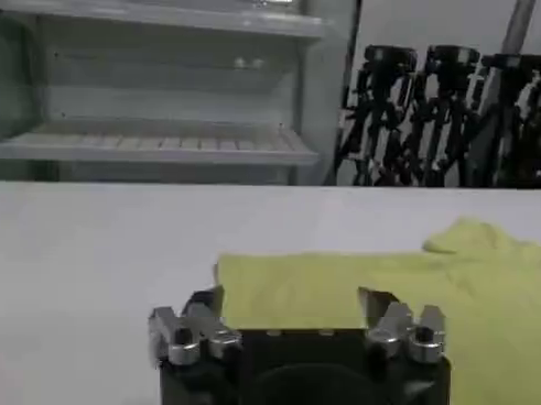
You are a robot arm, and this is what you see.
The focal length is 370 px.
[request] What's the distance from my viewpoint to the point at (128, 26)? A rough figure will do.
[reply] 1.20 meters
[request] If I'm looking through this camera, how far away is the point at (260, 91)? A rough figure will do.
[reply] 1.35 meters
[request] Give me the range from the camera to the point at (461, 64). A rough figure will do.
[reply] 1.24 meters
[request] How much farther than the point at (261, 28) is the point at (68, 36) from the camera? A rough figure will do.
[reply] 0.21 meters
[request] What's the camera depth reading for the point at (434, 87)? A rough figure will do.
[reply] 1.34 meters
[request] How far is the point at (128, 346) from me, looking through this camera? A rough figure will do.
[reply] 0.28 meters
